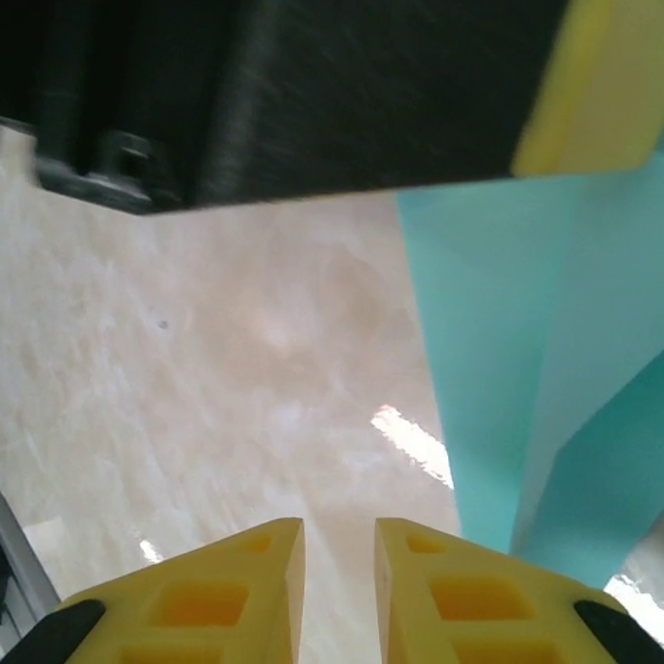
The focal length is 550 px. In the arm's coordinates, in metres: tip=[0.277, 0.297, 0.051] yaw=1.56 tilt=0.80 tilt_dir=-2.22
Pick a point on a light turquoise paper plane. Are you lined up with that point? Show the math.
Light turquoise paper plane: pixel (560, 282)
Spot straight below the gripper: (454, 490)
Offset right in the picture ≈ 0.025 m
Offset up in the picture ≈ 0.046 m
Picture right, in the arm's axes = (cos(yaw), sin(yaw)) = (cos(1.56), sin(1.56)) = (0.011, 1.000)
Picture up, in the arm's axes = (-sin(yaw), cos(yaw)) = (-1.000, 0.011)
Move = offset right · picture right + offset up · picture up = 0.025 · (0.011, 1.000) + 0.046 · (-1.000, 0.011) = (-0.046, 0.026) m
Target = tip + move = (0.277, 0.297) + (-0.046, 0.026) = (0.231, 0.323) m
Length of the move = √((-0.046)² + 0.026²) = 0.053 m
Lined up (within 0.02 m)? 0.053 ≥ 0.02, so no
